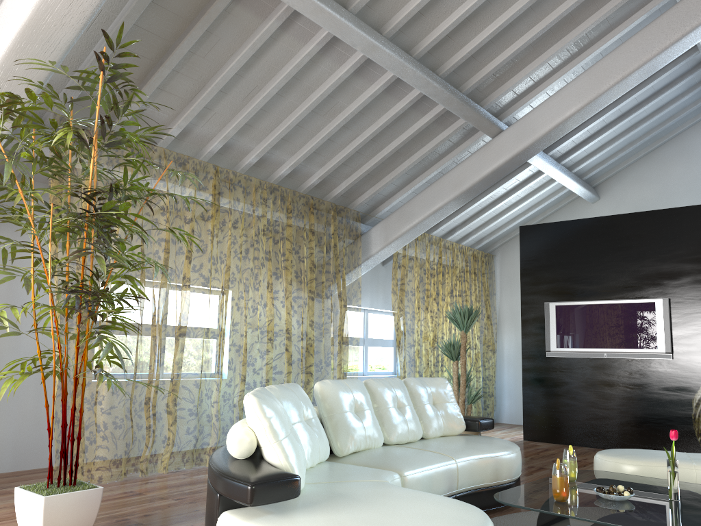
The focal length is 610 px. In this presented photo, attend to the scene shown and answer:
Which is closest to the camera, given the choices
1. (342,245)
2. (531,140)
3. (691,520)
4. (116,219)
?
(691,520)

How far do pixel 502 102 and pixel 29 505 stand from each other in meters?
5.32

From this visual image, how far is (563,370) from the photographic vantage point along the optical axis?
23.1 ft

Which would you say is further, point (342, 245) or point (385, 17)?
point (342, 245)

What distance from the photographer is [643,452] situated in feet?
13.0

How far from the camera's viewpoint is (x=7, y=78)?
336cm

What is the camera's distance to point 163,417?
29.5 feet

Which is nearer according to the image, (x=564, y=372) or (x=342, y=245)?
(x=564, y=372)

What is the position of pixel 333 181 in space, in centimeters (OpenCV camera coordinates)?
(-19, -87, 644)

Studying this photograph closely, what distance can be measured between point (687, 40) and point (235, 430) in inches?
203

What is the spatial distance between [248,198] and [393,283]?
6.47 metres

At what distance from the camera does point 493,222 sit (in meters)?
8.65

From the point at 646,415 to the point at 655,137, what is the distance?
382cm

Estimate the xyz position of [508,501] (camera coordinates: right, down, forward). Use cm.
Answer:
(72, 108, 276)

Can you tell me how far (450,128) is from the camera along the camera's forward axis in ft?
20.6

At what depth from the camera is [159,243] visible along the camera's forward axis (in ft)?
32.1

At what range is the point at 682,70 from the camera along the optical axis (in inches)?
269

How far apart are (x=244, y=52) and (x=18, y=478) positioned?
352 cm

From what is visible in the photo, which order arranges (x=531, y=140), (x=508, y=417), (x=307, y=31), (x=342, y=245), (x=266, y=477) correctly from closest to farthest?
1. (x=266, y=477)
2. (x=307, y=31)
3. (x=531, y=140)
4. (x=508, y=417)
5. (x=342, y=245)

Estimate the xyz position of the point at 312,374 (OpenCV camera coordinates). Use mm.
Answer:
(-800, 2358, 12791)

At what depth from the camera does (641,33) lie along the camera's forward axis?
17.8ft

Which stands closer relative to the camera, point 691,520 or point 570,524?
point 691,520

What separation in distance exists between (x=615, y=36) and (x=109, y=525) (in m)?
5.79
